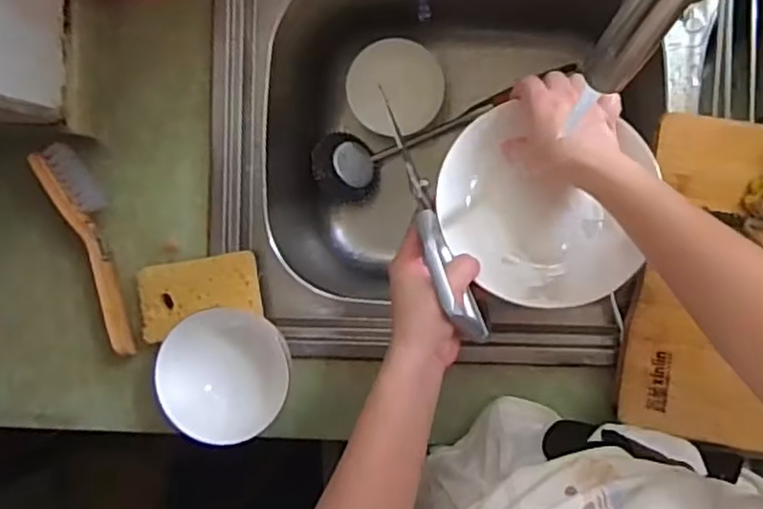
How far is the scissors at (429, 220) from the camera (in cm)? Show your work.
Edges: (384, 98), (486, 338)
Actual span across the line of sight ≈ 20.5 cm
Span in pixels = √((486 − 384)² + (338 − 98)²) = 261 px
Focal length ≈ 660 px
Distance from the camera = focal length × actual span ÷ span in pixels = 660 × 20.5 ÷ 261 = 51.8 cm
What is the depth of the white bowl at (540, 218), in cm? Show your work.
Edges: (437, 177), (660, 177)
Actual span across the line of sight ≈ 18.1 cm
Span in pixels = 660 − 437 = 223 px
Distance from the camera = focal length × actual span ÷ span in pixels = 660 × 18.1 ÷ 223 = 53.6 cm
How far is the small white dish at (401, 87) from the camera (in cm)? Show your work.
Edges: (344, 86), (445, 86)
Actual span across the line of sight ≈ 11.9 cm
Span in pixels = 445 − 344 = 101 px
Distance from the camera = focal length × actual span ÷ span in pixels = 660 × 11.9 ÷ 101 = 77.8 cm
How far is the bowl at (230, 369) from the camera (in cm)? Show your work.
Edges: (221, 308), (221, 447)
Actual span across the line of sight ≈ 12.5 cm
Span in pixels = 447 − 308 = 139 px
Distance from the camera = focal length × actual span ÷ span in pixels = 660 × 12.5 ÷ 139 = 59.4 cm
